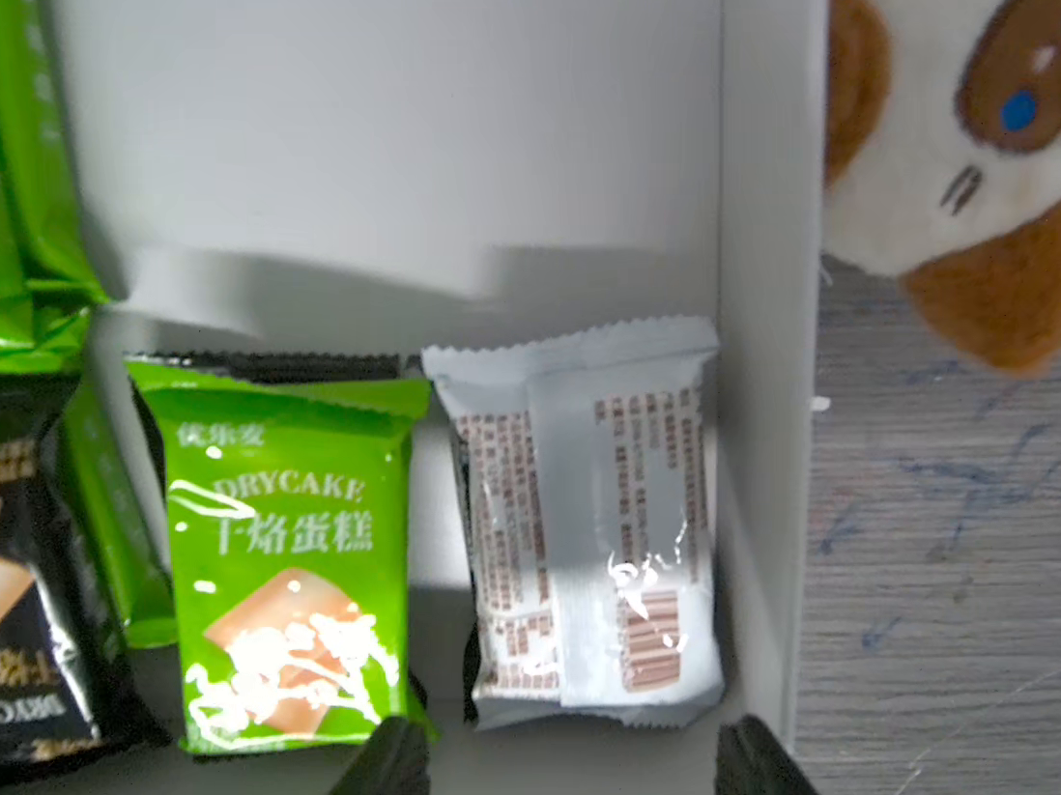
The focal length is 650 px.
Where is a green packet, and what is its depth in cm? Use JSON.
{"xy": [285, 458], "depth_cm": 11.7}
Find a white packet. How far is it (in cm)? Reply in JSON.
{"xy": [575, 413], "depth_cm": 12.0}
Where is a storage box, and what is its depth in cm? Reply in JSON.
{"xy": [440, 31], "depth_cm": 12.8}
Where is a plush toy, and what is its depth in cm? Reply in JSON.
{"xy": [1039, 7], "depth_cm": 10.0}
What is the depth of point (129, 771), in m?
0.138
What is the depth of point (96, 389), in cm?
13.7
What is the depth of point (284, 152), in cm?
13.1
